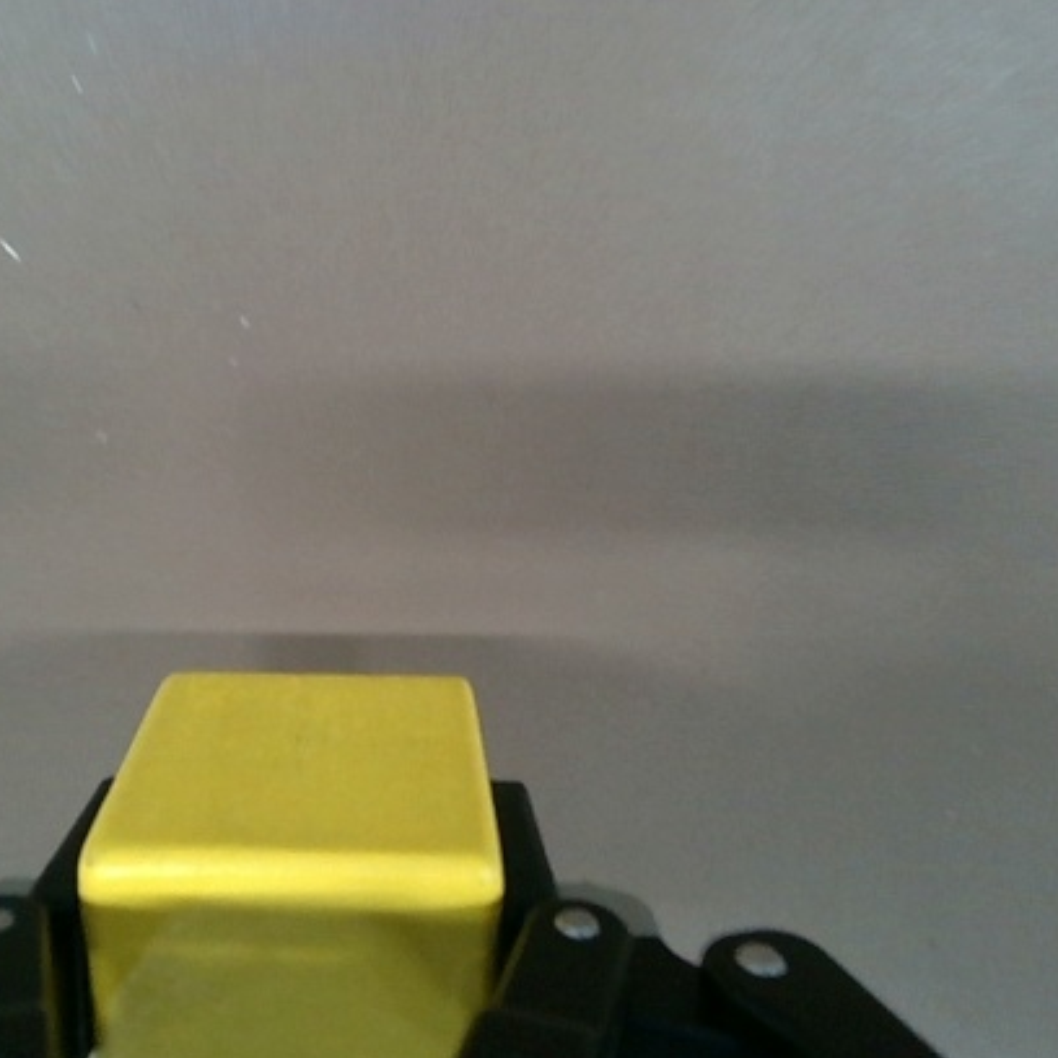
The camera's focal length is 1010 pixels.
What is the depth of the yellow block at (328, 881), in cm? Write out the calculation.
Real size ≈ 5.1 cm
Edge pixels: (79, 881), (504, 881)
Size in the image = 504 − 79 = 425 px
Distance = focal length × real size / size in the image = 1010 × 5.1 / 425 = 12.1 cm
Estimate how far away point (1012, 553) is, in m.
0.20
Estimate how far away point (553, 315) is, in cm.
18.3
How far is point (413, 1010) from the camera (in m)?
0.12
